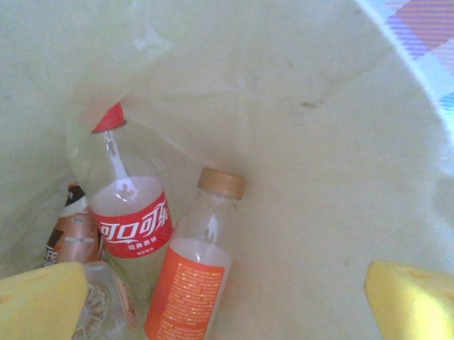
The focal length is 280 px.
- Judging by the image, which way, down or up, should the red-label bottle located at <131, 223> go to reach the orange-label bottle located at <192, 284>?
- Down.
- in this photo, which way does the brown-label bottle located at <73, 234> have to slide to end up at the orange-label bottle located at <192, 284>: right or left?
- Right.
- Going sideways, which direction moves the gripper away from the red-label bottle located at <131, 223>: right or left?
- Right.
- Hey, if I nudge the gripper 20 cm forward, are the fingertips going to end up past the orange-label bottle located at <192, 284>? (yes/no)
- Yes.
